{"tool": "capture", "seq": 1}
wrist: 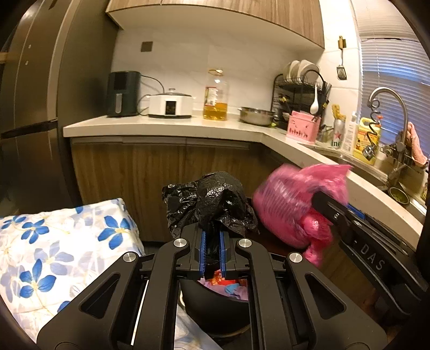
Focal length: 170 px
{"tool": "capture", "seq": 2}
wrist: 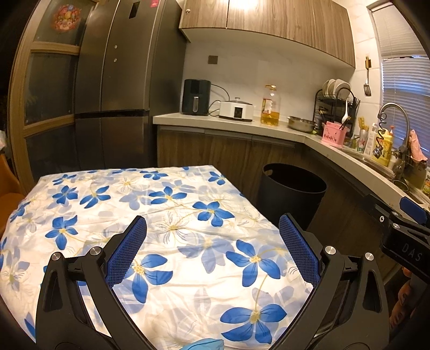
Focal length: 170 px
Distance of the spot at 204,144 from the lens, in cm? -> 101.5 cm
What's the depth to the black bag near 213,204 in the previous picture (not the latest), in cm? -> 9.0 cm
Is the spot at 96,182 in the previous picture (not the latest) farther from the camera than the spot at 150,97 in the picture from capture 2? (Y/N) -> N
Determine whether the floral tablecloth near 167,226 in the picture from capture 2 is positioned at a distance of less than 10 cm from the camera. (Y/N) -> N
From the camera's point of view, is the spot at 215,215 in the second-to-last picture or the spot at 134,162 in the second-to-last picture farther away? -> the spot at 134,162 in the second-to-last picture
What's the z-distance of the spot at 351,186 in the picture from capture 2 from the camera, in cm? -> 45.7 cm
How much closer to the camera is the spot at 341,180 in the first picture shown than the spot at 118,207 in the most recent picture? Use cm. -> 22.4 cm
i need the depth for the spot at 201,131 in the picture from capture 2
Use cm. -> 98.7 cm
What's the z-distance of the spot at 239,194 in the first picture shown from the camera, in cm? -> 10.0 cm
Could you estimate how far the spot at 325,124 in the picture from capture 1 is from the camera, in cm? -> 86.4 cm
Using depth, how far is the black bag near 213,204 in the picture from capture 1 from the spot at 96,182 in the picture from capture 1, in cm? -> 84.2 cm
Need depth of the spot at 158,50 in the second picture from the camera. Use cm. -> 77.6 cm
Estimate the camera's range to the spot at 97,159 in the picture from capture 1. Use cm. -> 64.1 cm
